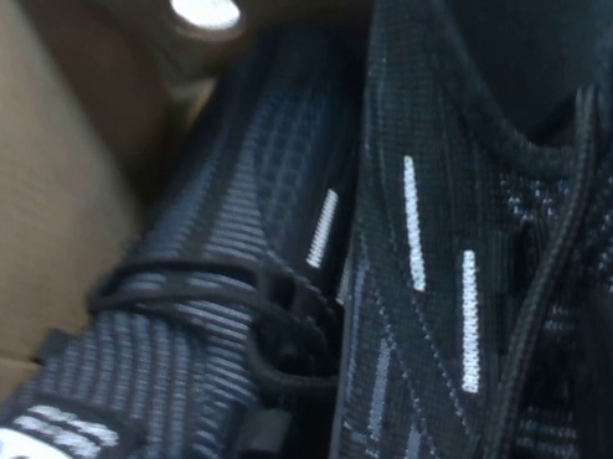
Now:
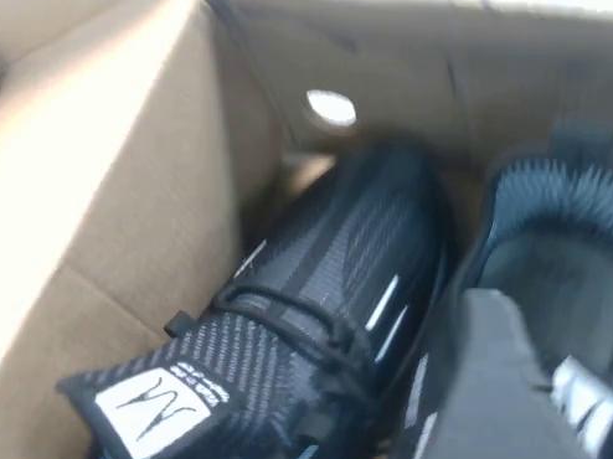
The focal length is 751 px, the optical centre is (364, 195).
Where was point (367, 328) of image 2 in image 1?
[312, 265]
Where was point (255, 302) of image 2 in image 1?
[144, 283]
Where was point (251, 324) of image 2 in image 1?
[138, 316]
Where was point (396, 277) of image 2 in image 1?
[333, 190]
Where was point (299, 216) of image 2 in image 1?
[189, 153]
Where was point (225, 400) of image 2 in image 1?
[110, 442]
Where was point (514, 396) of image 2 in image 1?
on the gripper
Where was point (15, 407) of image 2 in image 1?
out of view
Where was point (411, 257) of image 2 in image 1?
[348, 158]
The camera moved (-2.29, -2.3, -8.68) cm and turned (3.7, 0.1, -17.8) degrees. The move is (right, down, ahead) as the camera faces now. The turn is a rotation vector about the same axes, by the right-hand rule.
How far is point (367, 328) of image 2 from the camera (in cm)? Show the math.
Match in image 1: (312, 265)
Lens distortion: small
With the camera's turn undone = (312, 265) rotated by (-3.7, -0.1, 17.8) degrees = (284, 294)
Parallax in x = 284 - 367 = -83 px
Pixels from centre = 284 - 364 = -80 px
Depth = (focal length * move right - pixels from centre * move ahead) / parallax = (751 * (-2.29) - (-80) * (-8.68)) / (-83) = (-1719.79 - 694.4) / (-83) = -2414.19 / (-83) = 29.1 cm
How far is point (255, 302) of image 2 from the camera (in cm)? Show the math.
Match in image 1: (144, 283)
Lens distortion: small
With the camera's turn undone = (144, 283) rotated by (-3.7, -0.1, 17.8) degrees = (117, 259)
Parallax in x = 117 - 255 = -138 px
Pixels from centre = 117 - 364 = -247 px
Depth = (focal length * move right - pixels from centre * move ahead) / parallax = (751 * (-2.29) - (-247) * (-8.68)) / (-138) = (-1719.79 - 2143.96) / (-138) = -3863.75 / (-138) = 28.0 cm
